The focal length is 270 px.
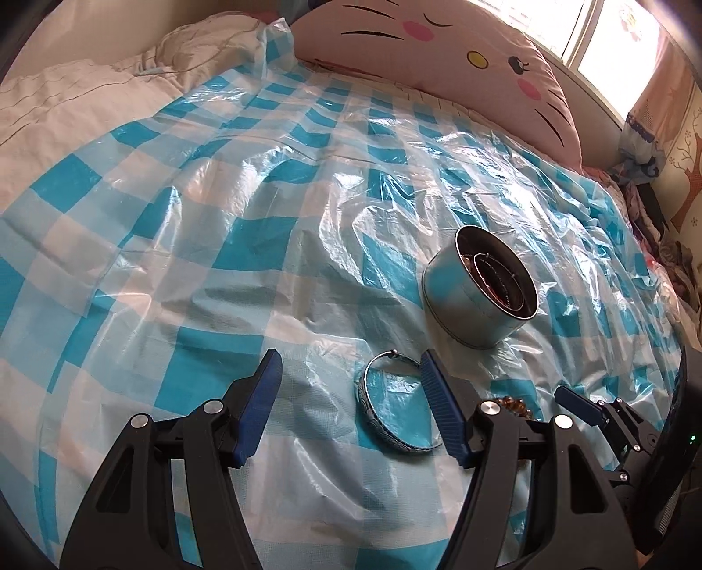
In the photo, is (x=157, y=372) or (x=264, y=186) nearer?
(x=157, y=372)

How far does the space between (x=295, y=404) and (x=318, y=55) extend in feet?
2.839

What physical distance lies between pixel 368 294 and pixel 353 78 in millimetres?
749

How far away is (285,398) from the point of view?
0.129 meters

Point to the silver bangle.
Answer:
(397, 415)

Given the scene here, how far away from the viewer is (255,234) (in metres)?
0.203

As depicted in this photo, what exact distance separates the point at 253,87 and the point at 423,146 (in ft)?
1.094

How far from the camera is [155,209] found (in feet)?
0.563

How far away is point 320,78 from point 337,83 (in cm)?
4.7

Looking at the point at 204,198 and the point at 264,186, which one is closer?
the point at 204,198

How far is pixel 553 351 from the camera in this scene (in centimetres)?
21.7

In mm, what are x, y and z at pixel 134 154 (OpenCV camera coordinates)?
(-206, -127, 176)

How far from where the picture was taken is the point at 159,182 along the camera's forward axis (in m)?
0.185

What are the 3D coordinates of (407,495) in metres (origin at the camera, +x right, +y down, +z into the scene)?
(0.029, 0.104, 0.102)

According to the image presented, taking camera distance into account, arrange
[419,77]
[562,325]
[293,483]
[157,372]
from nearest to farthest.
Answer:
[293,483], [157,372], [562,325], [419,77]

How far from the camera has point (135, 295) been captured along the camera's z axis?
0.449 ft

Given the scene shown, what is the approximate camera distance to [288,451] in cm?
11.1

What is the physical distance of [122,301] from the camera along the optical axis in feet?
0.416
